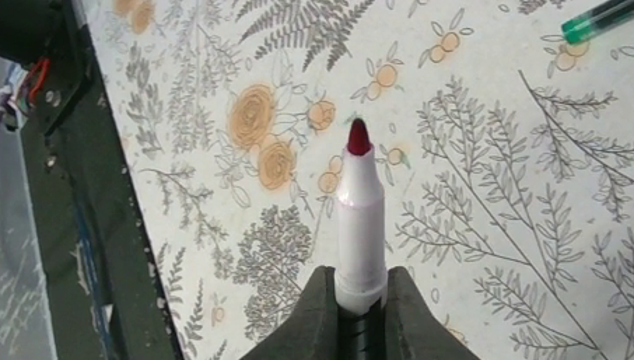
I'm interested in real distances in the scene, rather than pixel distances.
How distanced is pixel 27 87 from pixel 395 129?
1.383 feet

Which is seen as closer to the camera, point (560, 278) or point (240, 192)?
point (560, 278)

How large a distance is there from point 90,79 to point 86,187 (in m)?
0.10

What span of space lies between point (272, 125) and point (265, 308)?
10.4cm

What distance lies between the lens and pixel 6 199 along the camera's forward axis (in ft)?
1.89

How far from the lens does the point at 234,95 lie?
0.38m

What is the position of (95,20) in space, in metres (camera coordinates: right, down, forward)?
(-0.188, -0.136, 0.539)

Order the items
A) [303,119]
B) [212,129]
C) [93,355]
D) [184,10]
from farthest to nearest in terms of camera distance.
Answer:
1. [184,10]
2. [93,355]
3. [212,129]
4. [303,119]

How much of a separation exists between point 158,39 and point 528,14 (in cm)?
29.1

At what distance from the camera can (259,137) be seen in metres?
0.36

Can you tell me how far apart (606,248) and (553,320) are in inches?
1.30

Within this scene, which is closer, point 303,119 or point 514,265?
point 514,265

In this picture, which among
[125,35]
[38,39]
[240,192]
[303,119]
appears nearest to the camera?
[303,119]

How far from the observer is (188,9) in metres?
0.44

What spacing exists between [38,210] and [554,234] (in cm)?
43.8

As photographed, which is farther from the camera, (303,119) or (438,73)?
(303,119)

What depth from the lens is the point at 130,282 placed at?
0.41 m

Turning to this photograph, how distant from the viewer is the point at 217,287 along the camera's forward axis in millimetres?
353

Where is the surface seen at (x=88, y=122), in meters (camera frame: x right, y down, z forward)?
(-0.181, -0.045, 0.501)

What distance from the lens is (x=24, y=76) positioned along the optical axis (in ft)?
1.99

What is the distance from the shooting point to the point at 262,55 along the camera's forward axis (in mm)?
373

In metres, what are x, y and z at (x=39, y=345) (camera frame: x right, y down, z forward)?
(-0.210, 0.126, 0.472)

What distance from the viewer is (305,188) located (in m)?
0.32
